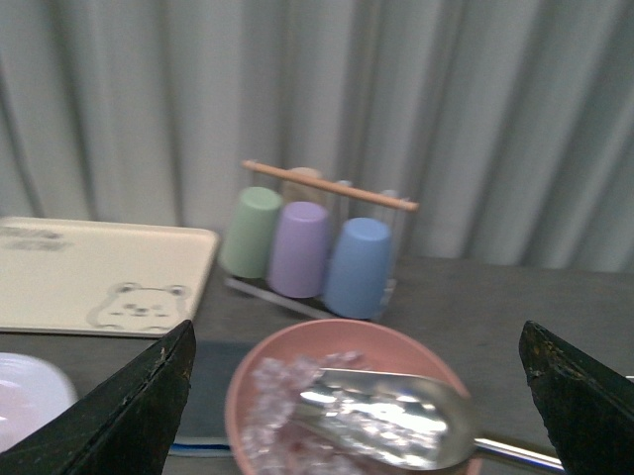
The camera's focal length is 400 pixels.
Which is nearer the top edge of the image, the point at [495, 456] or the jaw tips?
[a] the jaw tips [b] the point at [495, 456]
a
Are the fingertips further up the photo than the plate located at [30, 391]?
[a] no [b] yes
b
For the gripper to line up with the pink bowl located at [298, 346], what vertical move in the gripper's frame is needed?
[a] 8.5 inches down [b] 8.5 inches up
a
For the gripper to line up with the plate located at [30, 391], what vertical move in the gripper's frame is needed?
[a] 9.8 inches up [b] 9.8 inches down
b
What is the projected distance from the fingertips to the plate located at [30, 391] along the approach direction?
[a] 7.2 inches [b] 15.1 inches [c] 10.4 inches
a
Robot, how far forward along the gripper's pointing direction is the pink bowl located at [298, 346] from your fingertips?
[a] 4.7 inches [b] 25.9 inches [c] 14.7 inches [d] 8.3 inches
d
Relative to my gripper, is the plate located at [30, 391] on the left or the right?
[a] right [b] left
b
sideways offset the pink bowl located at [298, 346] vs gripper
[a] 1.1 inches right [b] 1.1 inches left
b
